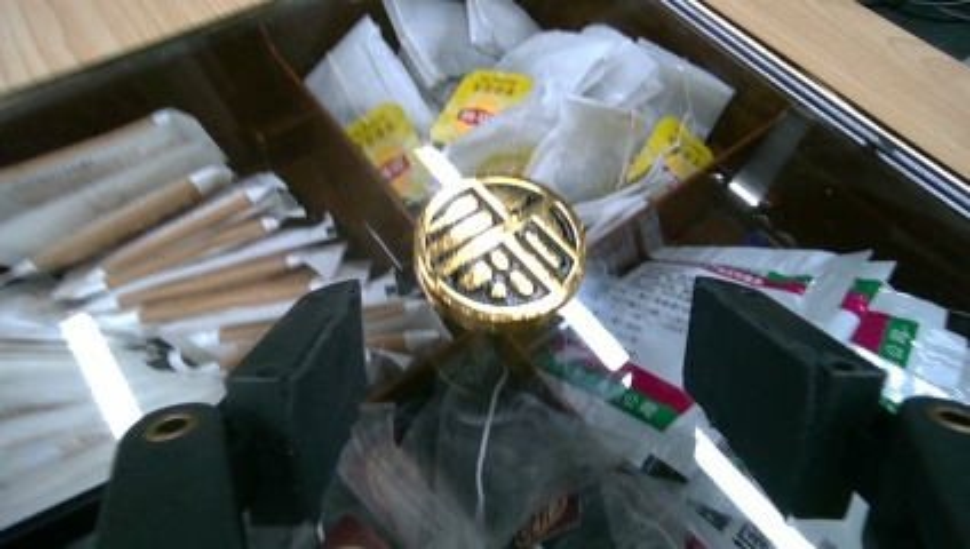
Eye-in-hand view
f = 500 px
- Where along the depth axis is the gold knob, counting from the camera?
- 9.2 cm.
